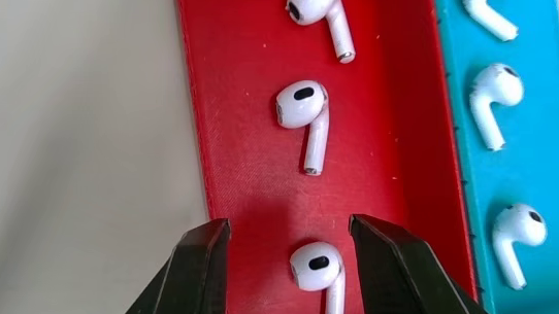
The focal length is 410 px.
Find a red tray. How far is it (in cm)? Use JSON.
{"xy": [391, 169], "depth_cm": 17.5}
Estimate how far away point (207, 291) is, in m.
0.07
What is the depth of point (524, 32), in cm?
18.5
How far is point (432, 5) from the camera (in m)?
0.15
